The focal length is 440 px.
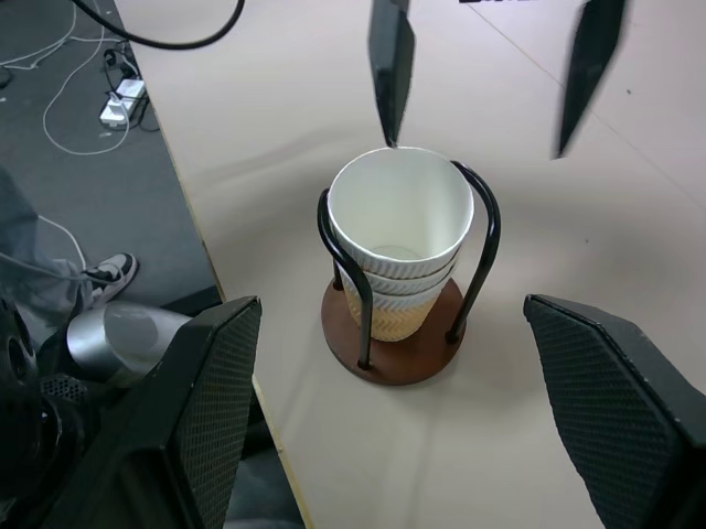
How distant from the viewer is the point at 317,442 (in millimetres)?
282

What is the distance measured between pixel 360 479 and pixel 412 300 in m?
0.124

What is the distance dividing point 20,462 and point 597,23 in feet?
1.241

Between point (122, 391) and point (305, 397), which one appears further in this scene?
point (122, 391)

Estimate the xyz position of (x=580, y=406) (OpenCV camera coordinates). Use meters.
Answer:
(0.043, 0.026, 0.081)

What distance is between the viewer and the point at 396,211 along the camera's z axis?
10.18 inches

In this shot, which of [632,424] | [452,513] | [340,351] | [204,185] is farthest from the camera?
[204,185]

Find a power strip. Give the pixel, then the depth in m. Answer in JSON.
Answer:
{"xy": [116, 100], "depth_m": 1.553}

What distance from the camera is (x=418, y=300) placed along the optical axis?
235 mm

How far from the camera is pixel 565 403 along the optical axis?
8.7cm

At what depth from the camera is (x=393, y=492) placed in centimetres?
26.7

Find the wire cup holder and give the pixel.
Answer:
(388, 358)

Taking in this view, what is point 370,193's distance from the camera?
24.6cm

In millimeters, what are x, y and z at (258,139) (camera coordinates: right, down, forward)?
(-86, -123, 419)

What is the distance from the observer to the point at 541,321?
9.9cm

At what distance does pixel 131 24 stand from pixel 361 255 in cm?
52.1

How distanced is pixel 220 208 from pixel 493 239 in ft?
0.812

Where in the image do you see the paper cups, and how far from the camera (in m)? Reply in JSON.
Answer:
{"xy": [395, 216], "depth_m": 0.262}

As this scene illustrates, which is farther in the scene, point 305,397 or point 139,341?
point 139,341

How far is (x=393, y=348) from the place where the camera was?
0.994 ft
